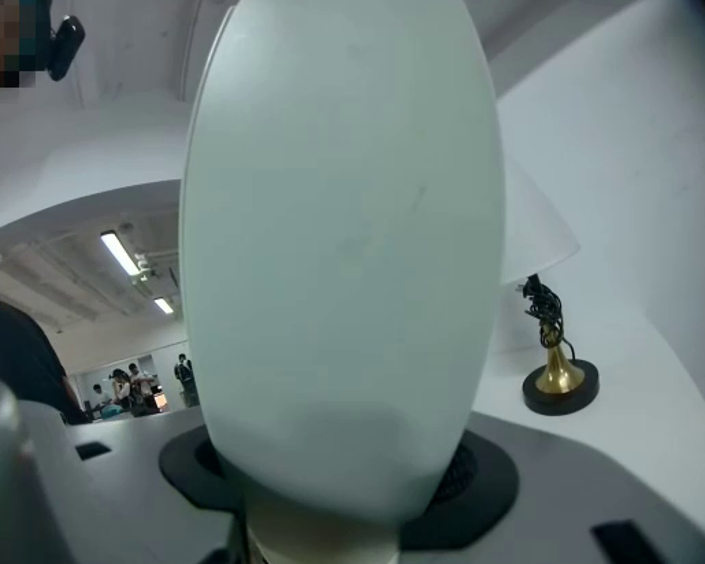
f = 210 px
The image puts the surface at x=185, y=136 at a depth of 107.2 cm.
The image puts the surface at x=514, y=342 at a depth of 46.5 cm.
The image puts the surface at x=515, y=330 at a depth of 45.9 cm.
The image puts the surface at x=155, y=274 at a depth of 264.1 cm.
